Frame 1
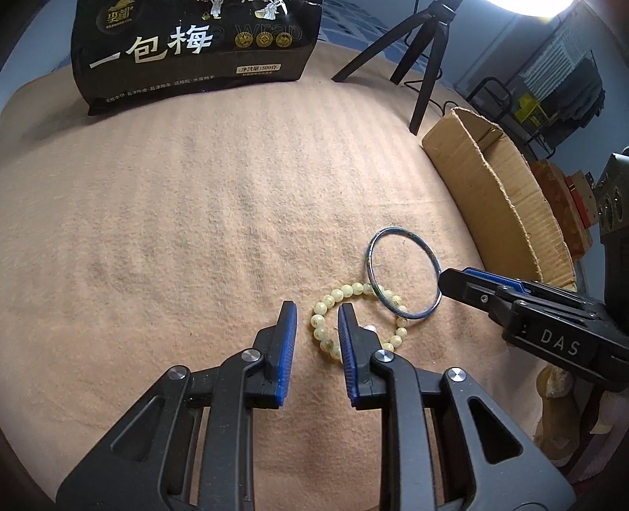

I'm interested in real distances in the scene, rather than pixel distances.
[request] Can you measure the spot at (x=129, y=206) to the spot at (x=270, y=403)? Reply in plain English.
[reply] About 14.5 centimetres, straight-line.
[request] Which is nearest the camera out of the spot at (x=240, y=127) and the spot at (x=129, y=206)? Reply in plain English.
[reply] Pretty sure it's the spot at (x=129, y=206).
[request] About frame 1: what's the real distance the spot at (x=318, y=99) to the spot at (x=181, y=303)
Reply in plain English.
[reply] I get 22.7 centimetres.
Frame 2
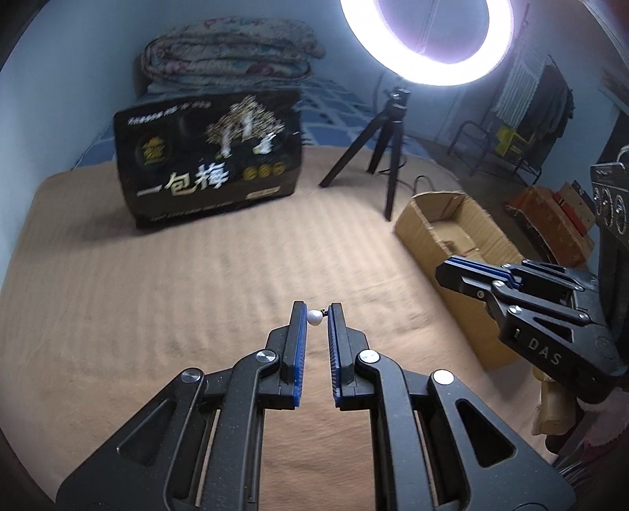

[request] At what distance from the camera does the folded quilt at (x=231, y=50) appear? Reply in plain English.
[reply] I'd say 66.4 centimetres.
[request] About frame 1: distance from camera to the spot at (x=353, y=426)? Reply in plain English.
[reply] Somewhere near 11.5 centimetres.
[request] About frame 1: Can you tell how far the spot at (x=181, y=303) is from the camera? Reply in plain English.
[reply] 11.5 centimetres from the camera.
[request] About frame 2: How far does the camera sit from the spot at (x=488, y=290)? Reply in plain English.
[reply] The camera is 11.4 centimetres from the spot at (x=488, y=290).
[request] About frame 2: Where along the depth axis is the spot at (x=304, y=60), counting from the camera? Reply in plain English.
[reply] I'd say 78.4 centimetres.
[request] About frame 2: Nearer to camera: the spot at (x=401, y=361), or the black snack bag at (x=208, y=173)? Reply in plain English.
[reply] The spot at (x=401, y=361) is nearer.
